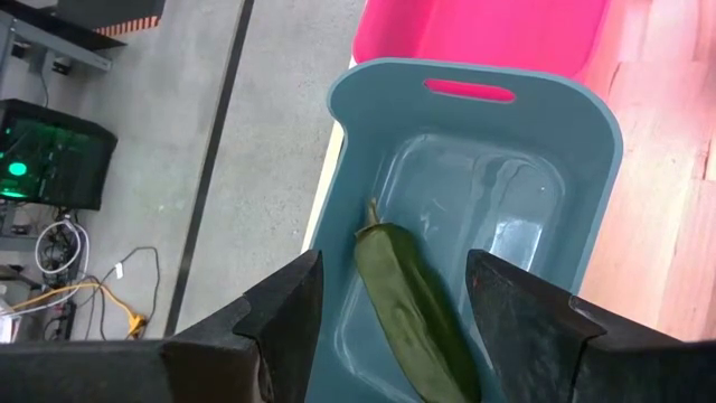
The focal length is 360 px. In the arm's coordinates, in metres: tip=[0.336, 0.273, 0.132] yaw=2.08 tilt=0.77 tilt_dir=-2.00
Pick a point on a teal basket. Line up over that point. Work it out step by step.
Teal basket: at (582, 134)
Where the gripper would land: (486, 282)
Error right in the image: about 0.058 m
Error up in the image: about 0.060 m
Image right, in the arm's axes = (cos(yaw), sin(yaw)) = (cos(2.08), sin(2.08)) = (-0.487, 0.873)
Image up, in the arm's axes = (-sin(yaw), cos(yaw)) = (-0.873, -0.487)
Move = error right * image right + error up * image up = 0.058 * (-0.487, 0.873) + 0.060 * (-0.873, -0.487) = (-0.081, 0.021) m
Target = tip + move = (0.336, 0.273) + (-0.081, 0.021) = (0.255, 0.294) m
Distance to move = sqrt((-0.081)^2 + 0.021^2) = 0.084 m
Already lined up (within 0.02 m)? 0.084 >= 0.02, so no
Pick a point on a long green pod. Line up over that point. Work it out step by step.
Long green pod: at (408, 297)
Where the gripper would land: (486, 282)
Error right in the image: about -0.039 m
Error up in the image: about -0.008 m
Image right, in the arm's axes = (cos(yaw), sin(yaw)) = (cos(2.08), sin(2.08)) = (-0.487, 0.873)
Image up, in the arm's axes = (-sin(yaw), cos(yaw)) = (-0.873, -0.487)
Move = error right * image right + error up * image up = -0.039 * (-0.487, 0.873) + (-0.008) * (-0.873, -0.487) = (0.026, -0.030) m
Target = tip + move = (0.336, 0.273) + (0.026, -0.030) = (0.362, 0.243) m
Distance to move = sqrt(0.026^2 + (-0.030)^2) = 0.040 m
Already lined up (within 0.02 m)? 0.040 >= 0.02, so no
